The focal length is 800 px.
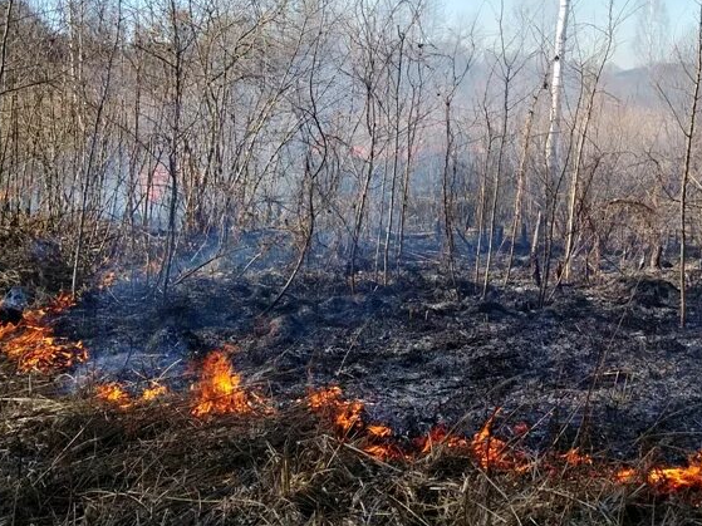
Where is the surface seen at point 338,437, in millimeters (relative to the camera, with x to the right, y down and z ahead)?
(-40, 721, 3384)

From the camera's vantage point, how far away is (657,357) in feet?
14.6

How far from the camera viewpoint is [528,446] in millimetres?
3403

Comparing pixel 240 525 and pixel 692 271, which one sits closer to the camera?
pixel 240 525

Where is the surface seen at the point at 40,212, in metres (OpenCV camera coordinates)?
(-2.72, -0.46, 7.67)

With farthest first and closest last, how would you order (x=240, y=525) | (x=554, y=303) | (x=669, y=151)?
1. (x=669, y=151)
2. (x=554, y=303)
3. (x=240, y=525)

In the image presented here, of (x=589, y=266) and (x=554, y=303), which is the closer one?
(x=554, y=303)

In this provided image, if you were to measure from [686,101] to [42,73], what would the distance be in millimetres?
6391

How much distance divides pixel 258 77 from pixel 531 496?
525 centimetres

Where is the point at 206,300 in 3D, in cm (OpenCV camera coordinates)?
(-101, 26, 599)

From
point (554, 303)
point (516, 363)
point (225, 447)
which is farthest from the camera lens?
point (554, 303)

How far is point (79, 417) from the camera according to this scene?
364 centimetres

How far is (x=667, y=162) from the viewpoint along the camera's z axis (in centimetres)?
832

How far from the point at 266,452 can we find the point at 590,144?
5.43 meters

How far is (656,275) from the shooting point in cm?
653

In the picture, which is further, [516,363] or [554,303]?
[554,303]

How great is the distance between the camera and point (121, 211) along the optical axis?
7.05 m

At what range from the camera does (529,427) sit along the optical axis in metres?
3.54

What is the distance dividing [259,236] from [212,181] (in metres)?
0.72

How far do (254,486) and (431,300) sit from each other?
3193mm

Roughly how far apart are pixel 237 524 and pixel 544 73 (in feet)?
16.6

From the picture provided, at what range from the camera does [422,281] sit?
6.54 m

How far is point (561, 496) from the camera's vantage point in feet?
9.07
